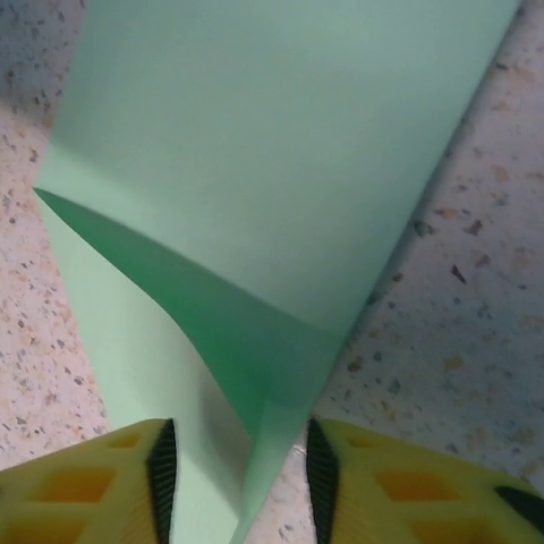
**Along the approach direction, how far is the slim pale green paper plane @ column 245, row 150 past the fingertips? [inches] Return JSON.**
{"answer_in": 1.7}

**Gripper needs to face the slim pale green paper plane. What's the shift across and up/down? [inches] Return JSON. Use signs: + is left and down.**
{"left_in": 0.0, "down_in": -2.0}

